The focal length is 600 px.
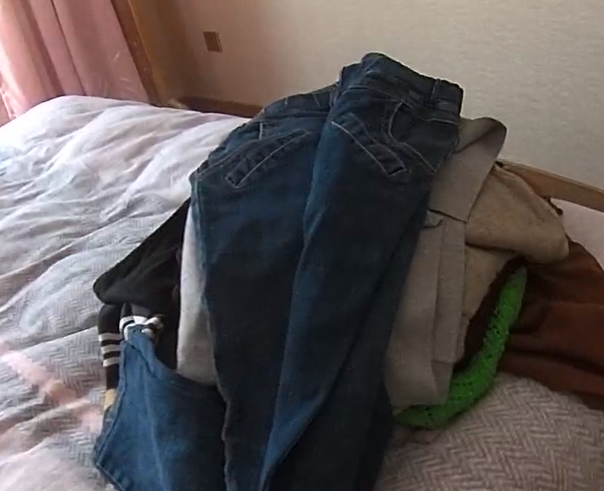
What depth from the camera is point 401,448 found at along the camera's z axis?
18.23 inches

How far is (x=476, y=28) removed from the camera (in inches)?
55.80

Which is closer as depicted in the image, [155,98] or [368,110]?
[368,110]

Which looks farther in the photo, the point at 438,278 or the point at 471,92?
the point at 471,92

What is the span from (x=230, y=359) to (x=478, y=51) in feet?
4.122

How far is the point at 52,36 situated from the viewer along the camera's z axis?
1764 millimetres

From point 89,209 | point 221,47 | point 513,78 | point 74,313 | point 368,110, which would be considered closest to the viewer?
point 368,110

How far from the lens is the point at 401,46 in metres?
1.607

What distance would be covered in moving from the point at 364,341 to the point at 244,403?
0.101 meters

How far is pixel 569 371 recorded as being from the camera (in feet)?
1.521

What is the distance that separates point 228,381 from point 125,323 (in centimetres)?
21.9

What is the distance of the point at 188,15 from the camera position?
6.814 ft

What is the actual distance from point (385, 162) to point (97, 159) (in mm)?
694

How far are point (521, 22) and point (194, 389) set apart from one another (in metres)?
1.231

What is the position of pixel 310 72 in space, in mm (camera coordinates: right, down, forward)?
(12, -551, 1893)

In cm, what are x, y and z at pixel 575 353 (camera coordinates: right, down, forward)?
(23.0, 8.6, 47.2)

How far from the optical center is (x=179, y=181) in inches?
35.40

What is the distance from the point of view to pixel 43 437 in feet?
1.993

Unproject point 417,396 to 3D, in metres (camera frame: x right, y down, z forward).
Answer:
(0.089, 0.116, 0.458)

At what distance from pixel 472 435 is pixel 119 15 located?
1.896 m

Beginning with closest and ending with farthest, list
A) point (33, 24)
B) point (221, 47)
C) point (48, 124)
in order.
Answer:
1. point (48, 124)
2. point (33, 24)
3. point (221, 47)

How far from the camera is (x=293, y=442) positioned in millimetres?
396

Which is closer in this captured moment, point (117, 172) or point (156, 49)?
point (117, 172)
